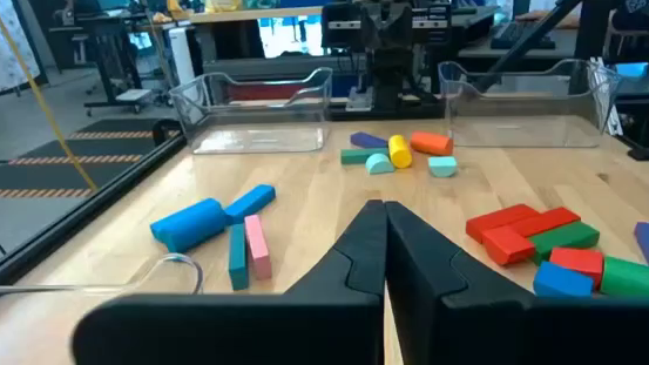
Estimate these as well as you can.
For 'the gripper does not have the narrow yellow block at (399, 151) on its ___ side' to be inaccurate in the camera view, which word goes in the blank, right or left?
A) right
B) left
A)
Nudging the green block at (576, 236) so it sits nearer the image's vertical centre line means moving it which way, right or left?
A) right
B) left
B)
To focus on the narrow yellow block at (399, 151) instead of the green block at (576, 236), should a photographer set the lens nearer or farther?
A) nearer
B) farther
B)
For which would a laser rangefinder at the camera measure a longer light flight time: the green block at (576, 236) or the narrow yellow block at (399, 151)?
A) the green block
B) the narrow yellow block
B)
In the camera image, which side of the narrow yellow block at (399, 151), right or left, is the one nearer the gripper?
A) left
B) right
A)
In this photo, which edge of the green block at (576, 236) faces toward the blue bar block at (261, 195): right or left?
A) left
B) right
A)
